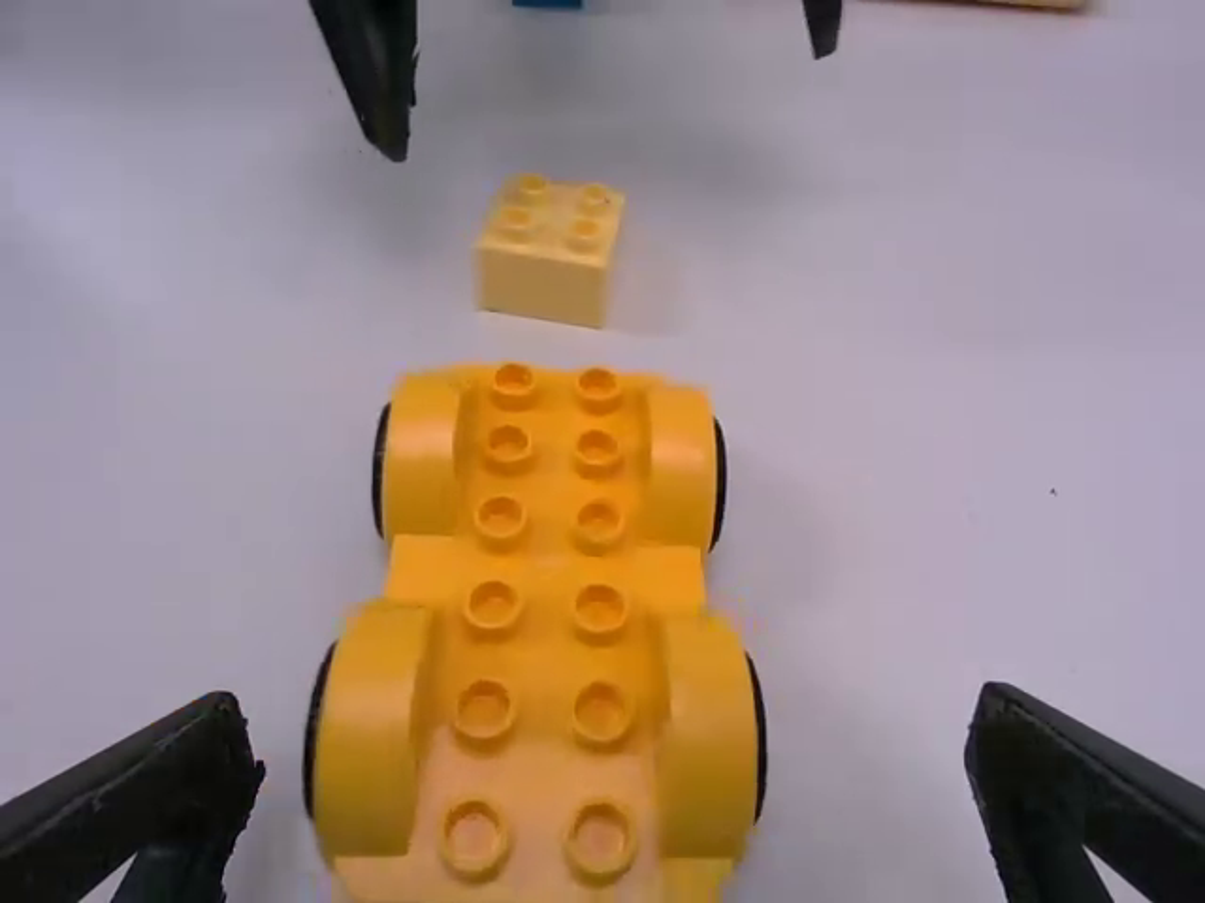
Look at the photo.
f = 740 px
Seen from the camera, the block near (546, 245) lies at a depth of 17.8 cm.
The real-world width of the block near (546, 245) is close to 3.3 cm.
